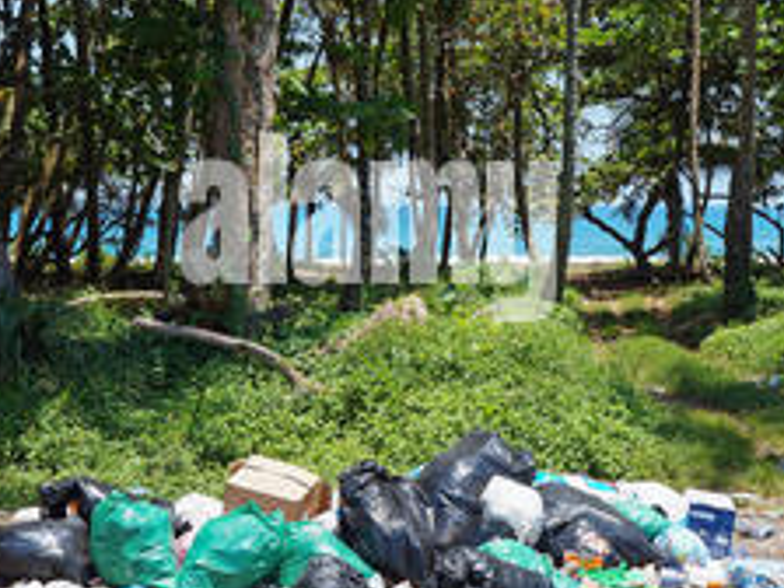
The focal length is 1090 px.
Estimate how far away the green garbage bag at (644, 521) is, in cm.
646.1
